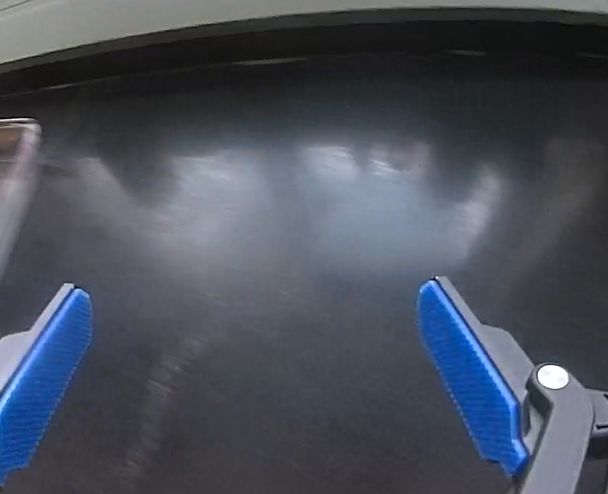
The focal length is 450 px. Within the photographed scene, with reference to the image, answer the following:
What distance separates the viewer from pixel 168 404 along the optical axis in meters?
0.29

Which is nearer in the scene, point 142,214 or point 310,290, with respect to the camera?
point 310,290

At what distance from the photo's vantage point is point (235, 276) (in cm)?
32.3

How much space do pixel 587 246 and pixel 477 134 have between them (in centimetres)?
12.9

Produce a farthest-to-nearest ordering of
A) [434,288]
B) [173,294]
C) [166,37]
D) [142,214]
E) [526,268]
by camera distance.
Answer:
[166,37], [142,214], [173,294], [526,268], [434,288]

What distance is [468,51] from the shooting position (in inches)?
14.83

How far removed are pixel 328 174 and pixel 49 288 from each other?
0.25 meters

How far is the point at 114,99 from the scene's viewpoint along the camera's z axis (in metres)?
0.42

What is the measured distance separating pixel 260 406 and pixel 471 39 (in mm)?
357

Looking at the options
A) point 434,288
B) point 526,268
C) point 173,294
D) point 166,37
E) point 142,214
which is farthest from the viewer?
point 166,37

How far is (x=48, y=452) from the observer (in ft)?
0.92

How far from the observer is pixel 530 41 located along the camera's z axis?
357 millimetres

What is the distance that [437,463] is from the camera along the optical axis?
0.830 ft

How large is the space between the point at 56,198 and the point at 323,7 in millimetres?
308

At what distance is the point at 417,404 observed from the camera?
10.64 inches

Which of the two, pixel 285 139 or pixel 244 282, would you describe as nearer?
pixel 244 282

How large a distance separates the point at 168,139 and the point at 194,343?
0.622ft

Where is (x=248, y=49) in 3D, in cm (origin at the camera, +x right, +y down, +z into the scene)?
(-5.1, -18.8, 39.6)

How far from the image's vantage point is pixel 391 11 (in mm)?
360

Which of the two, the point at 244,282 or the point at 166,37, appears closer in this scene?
the point at 244,282

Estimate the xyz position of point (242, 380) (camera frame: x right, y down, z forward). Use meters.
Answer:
(-0.039, 0.091, 0.291)

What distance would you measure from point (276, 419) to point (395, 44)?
1.086 feet

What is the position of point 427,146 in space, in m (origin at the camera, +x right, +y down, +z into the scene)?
(0.100, -0.078, 0.344)
